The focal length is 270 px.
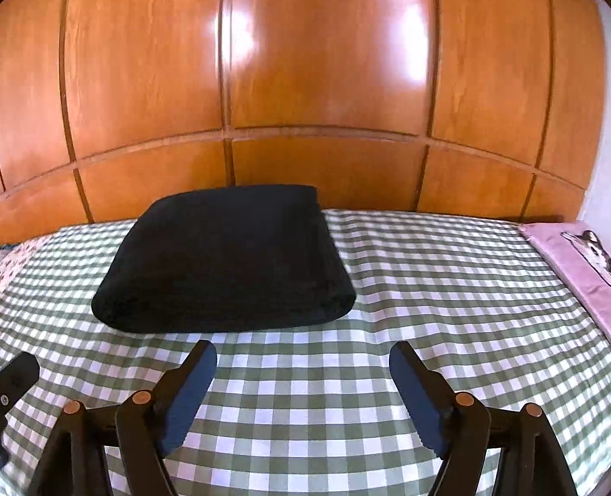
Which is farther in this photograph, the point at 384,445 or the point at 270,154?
the point at 270,154

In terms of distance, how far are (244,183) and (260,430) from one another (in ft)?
1.432

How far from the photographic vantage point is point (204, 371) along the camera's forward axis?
0.093 m

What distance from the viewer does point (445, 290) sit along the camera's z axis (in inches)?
13.31

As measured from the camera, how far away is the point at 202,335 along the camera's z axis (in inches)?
10.56

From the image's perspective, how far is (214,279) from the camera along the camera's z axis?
0.868ft

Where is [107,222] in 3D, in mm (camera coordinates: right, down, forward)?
(-473, -73, 517)

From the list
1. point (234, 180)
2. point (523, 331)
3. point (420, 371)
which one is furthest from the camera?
point (234, 180)

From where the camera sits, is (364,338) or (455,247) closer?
(364,338)

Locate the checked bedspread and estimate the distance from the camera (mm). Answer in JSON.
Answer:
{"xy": [435, 271], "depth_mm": 371}

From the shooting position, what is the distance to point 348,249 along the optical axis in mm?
407

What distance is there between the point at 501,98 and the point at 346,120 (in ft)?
1.241

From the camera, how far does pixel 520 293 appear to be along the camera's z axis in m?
0.338

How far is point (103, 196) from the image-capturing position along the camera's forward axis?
1.577 ft

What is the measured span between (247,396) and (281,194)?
0.874ft

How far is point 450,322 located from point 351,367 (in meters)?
0.144

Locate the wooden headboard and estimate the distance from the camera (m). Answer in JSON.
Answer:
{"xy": [326, 167], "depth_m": 0.510}

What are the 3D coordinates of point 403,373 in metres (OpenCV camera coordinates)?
(0.038, 0.048, 0.092)

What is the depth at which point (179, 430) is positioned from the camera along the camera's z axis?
0.063 metres
